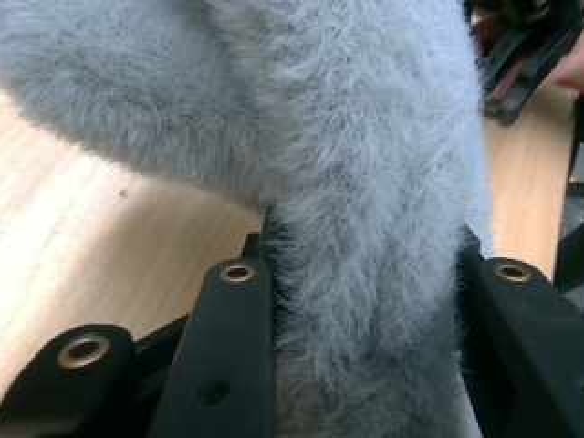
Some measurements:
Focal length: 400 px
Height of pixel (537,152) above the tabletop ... 0 centimeters
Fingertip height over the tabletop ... 9 centimeters
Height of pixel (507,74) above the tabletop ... 6 centimeters
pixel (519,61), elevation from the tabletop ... 6 centimeters
